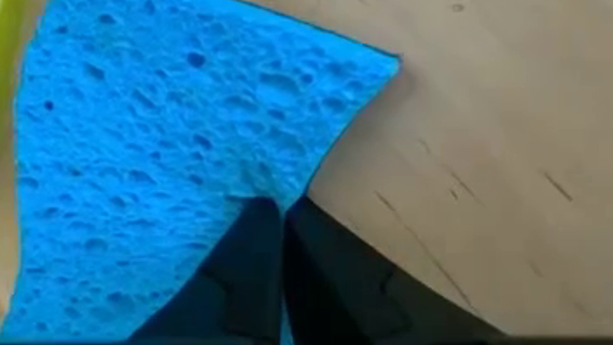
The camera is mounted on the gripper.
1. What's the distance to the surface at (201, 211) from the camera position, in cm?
10.8 cm
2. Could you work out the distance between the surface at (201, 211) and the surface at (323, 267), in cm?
3.8 cm
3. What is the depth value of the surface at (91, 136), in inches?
4.3 in
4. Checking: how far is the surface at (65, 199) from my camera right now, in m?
0.113 m
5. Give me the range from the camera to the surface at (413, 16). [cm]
9.6 cm
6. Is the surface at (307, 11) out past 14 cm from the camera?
no
